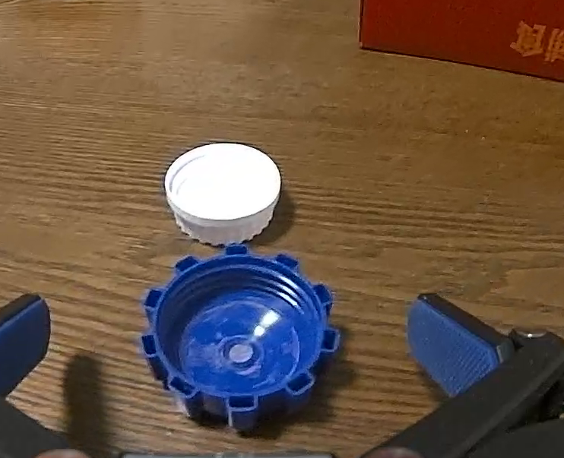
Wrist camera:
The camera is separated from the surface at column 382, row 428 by 152 mm.
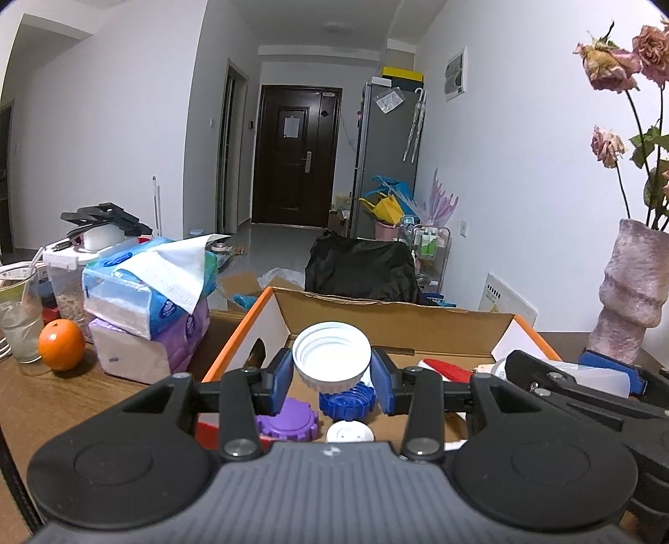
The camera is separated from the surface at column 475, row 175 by 1495 mm.
